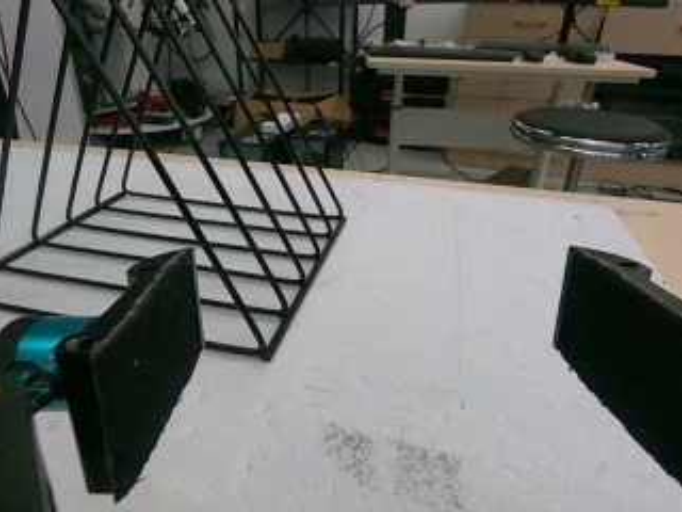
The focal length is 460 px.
in the picture how much farther away the surface at <399, 218> is than the surface at <199, 376>
(Unit: m)
0.155
Need the camera-distance difference: the surface at <342, 144> minus the surface at <314, 457>. (Unit: m)
1.783
Give me the range from the camera to the surface at <578, 67>. (Unit: m)
1.315
Which is the more distant of the surface at <457, 449> and the surface at <574, 144>?
surface at <574, 144>
I need the actual distance from the surface at <574, 144> to the surface at <399, 218>, not the on-screen one. (Unit: m)
0.740
How far is the surface at <342, 144> away from the surface at <314, 457>, in m?
1.865
